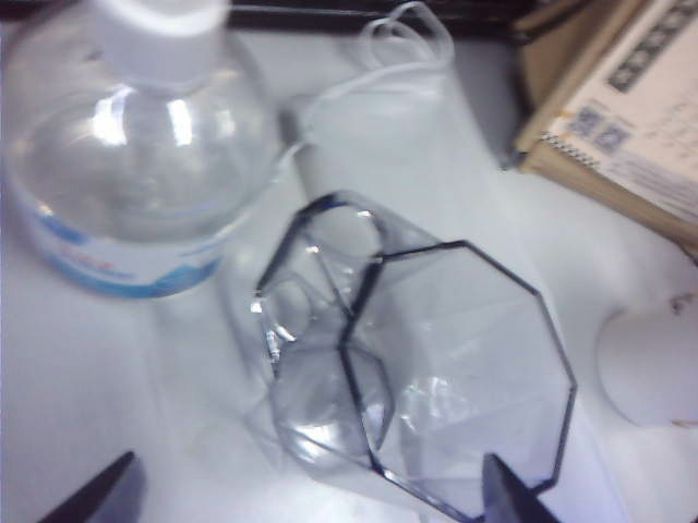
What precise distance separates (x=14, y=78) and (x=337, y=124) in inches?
6.79

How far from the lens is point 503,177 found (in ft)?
1.077

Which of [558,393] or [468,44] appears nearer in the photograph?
[558,393]

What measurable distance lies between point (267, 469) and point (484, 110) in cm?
26.7

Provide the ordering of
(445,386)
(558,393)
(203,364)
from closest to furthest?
(203,364), (445,386), (558,393)

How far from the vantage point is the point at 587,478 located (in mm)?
273

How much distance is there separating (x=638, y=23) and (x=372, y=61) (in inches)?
5.85

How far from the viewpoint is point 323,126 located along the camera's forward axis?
279 mm

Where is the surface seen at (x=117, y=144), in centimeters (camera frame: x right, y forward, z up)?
(-6.6, 13.6, 3.2)

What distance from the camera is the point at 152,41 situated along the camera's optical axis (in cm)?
11.3

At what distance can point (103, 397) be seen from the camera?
0.191m

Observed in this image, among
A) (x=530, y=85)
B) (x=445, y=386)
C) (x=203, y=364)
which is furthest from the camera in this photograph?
(x=530, y=85)

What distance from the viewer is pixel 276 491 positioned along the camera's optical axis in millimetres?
206

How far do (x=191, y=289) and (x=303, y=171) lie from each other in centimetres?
8.7

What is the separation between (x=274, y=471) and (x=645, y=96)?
0.288m

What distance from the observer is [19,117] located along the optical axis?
0.134 metres

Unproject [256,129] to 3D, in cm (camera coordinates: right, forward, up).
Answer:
(-3.3, 15.9, 4.3)

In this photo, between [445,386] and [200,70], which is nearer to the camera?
[200,70]

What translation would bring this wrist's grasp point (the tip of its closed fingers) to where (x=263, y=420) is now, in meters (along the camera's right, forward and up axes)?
(-0.031, 0.118, -0.030)

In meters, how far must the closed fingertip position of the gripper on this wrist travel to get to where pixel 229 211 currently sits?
0.095

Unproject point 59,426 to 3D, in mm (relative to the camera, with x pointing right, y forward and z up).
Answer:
(-110, 182, -60)

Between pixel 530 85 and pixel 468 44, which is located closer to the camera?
pixel 530 85

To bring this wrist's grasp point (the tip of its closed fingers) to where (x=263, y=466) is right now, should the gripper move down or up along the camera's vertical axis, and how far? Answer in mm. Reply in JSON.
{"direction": "down", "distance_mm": 47}

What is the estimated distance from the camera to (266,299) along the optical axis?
0.231m

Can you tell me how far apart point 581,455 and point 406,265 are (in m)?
0.145

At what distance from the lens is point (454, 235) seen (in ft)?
0.963

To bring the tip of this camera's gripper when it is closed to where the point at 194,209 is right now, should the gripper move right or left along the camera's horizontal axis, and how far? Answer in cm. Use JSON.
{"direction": "left", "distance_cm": 4.2}
